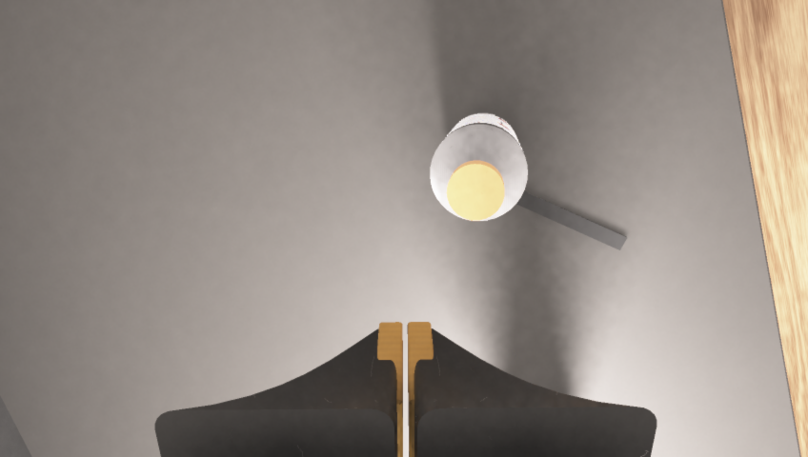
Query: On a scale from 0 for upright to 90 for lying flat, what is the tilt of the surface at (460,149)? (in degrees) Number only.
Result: 24
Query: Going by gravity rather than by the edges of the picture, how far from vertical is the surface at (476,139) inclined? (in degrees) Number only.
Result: 24
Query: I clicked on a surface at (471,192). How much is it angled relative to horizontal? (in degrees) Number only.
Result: 0
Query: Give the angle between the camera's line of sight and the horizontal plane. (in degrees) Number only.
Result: 72
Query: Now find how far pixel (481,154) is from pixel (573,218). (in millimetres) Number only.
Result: 194
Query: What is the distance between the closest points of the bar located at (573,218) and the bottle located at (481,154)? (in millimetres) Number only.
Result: 8
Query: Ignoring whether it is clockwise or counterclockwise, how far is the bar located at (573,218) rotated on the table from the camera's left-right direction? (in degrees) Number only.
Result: 23
